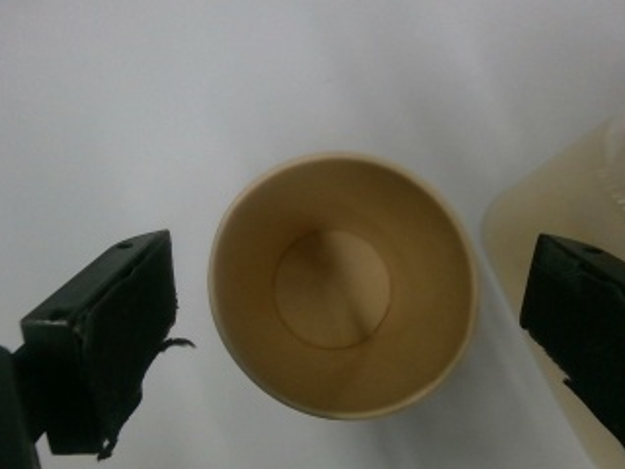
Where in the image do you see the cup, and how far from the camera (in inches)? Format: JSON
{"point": [342, 284], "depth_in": 7.6}
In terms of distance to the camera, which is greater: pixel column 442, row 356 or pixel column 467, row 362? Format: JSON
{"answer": "pixel column 467, row 362"}
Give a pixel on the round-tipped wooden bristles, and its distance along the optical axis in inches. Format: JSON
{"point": null, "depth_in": null}
